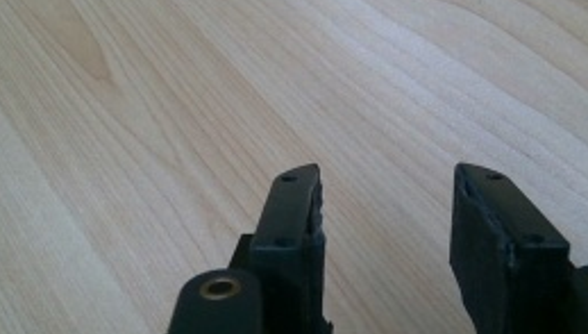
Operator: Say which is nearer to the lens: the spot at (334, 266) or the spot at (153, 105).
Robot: The spot at (334, 266)
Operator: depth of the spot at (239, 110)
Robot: 17.7 centimeters
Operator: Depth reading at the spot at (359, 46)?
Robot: 17.6 centimeters
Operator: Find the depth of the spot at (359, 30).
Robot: 17.8 centimeters
